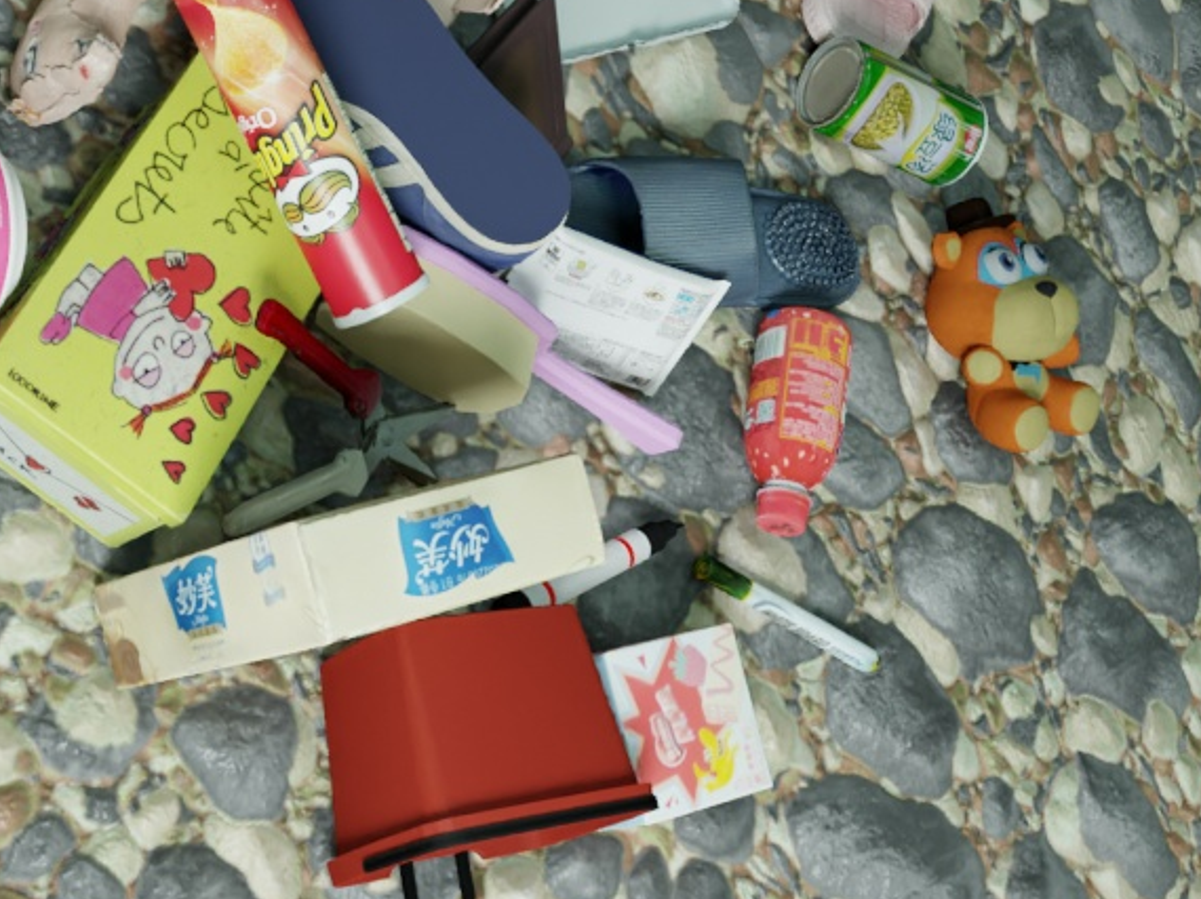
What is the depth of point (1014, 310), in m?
1.264
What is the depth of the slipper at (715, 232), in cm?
118.6
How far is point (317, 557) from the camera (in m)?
0.864
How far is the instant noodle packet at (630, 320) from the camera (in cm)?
111.2
